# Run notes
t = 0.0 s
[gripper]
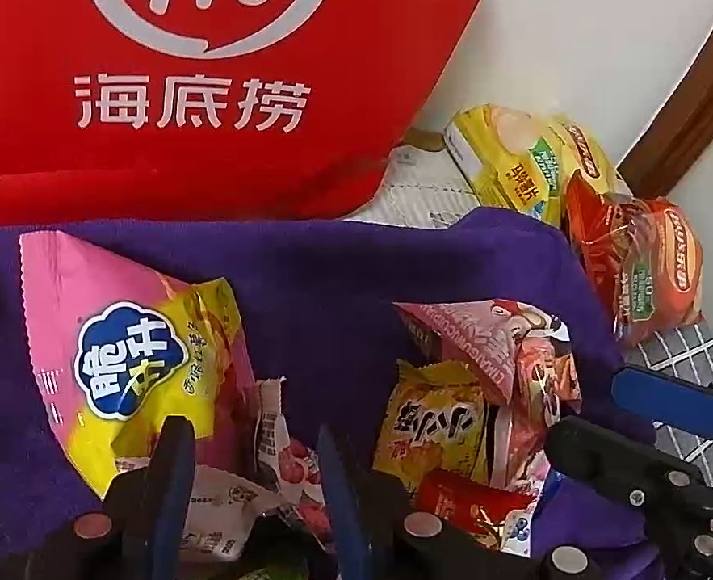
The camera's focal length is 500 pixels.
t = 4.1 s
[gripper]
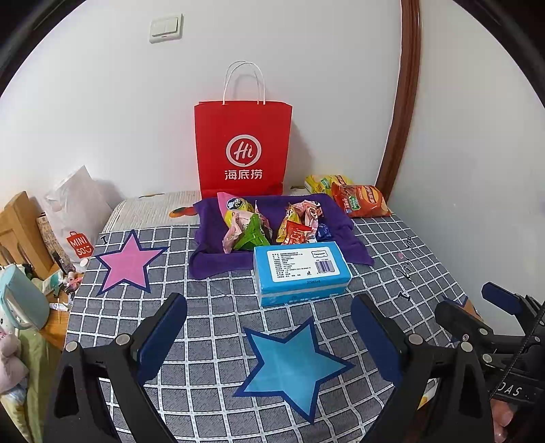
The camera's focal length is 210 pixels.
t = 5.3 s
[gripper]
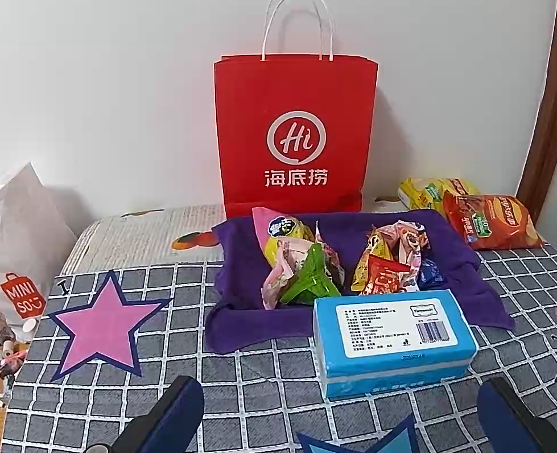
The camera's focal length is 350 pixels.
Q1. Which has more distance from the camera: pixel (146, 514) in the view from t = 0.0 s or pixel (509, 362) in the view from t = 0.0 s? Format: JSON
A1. {"result": "pixel (509, 362) in the view from t = 0.0 s"}

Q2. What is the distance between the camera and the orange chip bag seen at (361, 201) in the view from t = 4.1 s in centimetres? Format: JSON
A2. {"result_cm": 55.1}

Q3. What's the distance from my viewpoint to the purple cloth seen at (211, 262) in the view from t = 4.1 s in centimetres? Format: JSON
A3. {"result_cm": 36.8}

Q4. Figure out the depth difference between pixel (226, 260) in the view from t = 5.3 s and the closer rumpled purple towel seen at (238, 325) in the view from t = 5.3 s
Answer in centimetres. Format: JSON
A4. {"result_cm": 8.4}

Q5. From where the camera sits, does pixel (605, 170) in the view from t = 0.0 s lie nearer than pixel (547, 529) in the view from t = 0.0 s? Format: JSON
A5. {"result": false}

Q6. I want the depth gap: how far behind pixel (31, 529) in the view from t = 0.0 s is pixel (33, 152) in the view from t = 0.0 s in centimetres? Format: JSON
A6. {"result_cm": 3.4}

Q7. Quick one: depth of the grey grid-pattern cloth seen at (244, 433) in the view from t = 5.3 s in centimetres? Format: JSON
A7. {"result_cm": 28.0}

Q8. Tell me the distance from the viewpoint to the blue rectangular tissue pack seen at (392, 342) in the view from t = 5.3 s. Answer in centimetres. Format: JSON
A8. {"result_cm": 29.8}

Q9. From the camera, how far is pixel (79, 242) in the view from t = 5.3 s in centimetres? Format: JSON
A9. {"result_cm": 57.0}

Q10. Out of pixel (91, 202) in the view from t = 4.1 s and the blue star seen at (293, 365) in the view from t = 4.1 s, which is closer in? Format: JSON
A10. {"result": "blue star seen at (293, 365) in the view from t = 4.1 s"}

